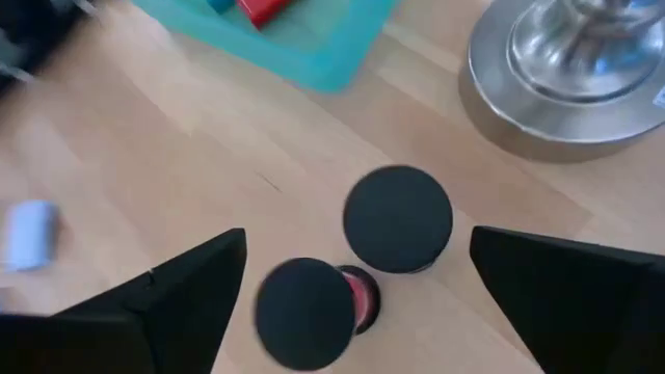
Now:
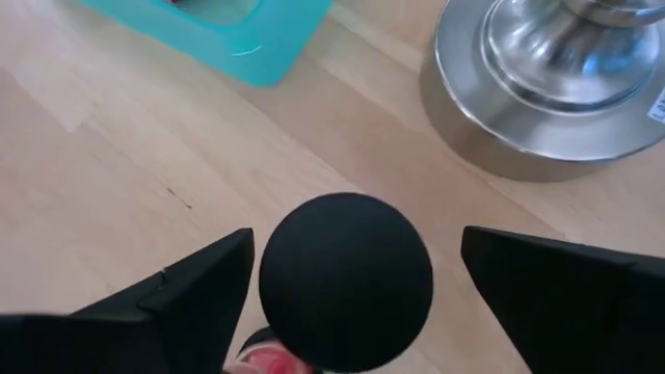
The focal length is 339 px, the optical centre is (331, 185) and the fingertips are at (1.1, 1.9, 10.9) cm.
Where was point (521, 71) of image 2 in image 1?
[539, 73]
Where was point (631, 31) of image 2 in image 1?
[632, 36]
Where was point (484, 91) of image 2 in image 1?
[510, 91]
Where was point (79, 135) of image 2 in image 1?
[193, 136]
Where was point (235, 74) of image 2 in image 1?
[310, 85]
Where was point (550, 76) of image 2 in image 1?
[564, 76]
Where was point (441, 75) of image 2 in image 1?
[473, 78]
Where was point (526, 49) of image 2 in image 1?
[541, 56]
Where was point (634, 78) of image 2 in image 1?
[642, 71]
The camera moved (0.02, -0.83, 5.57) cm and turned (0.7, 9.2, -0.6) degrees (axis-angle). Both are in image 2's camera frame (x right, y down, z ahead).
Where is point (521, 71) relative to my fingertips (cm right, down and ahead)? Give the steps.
Match in image 1: (539, 73)
Lens distortion: small
Corrected for the turn = (539, 73) rotated by (-0.7, -9.2, 0.6) degrees = (471, 88)
Disparity in x = 471 - 521 = -50 px
Pixels from centre = 471 - 331 = 140 px
Depth = (focal length * move right - pixels from centre * move ahead) / disparity = (339 * 0.02 - 140 * 5.57) / (-50) = (6.78 - 779.8) / (-50) = -773.02 / (-50) = 15.5 cm
Right of the camera = (x - centre x) * depth / focal length = (521 - 331) * 15.5 / 339 = 8.7 cm
Down from the camera = (y - centre y) * depth / focal length = (71 - 185) * 15.5 / 339 = -5.2 cm
From the fingertips = (right, down, depth) - fingertips = (8.7, -5.2, 15.5) - (1.1, 1.9, 10.9) = (7.6, -7.1, 4.6) cm
Between the fingers? no
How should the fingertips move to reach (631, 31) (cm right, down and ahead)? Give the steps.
Match in image 1: (632, 36)
Lens distortion: small
Corrected for the turn = (632, 36) rotated by (-0.7, -9.2, 0.6) degrees = (546, 60)
Disparity in x = 546 - 631 = -85 px
Pixels from centre = 546 - 331 = 215 px
Depth = (focal length * move right - pixels from centre * move ahead) / disparity = (339 * 0.02 - 215 * 5.57) / (-85) = (6.78 - 1197.55) / (-85) = -1190.77 / (-85) = 14.0 cm
Right of the camera = (x - centre x) * depth / focal length = (631 - 331) * 14.0 / 339 = 12.4 cm
Down from the camera = (y - centre y) * depth / focal length = (31 - 185) * 14.0 / 339 = -6.4 cm
From the fingertips = (right, down, depth) - fingertips = (12.4, -6.4, 14.0) - (1.1, 1.9, 10.9) = (11.3, -8.3, 3.1) cm
Between the fingers? no
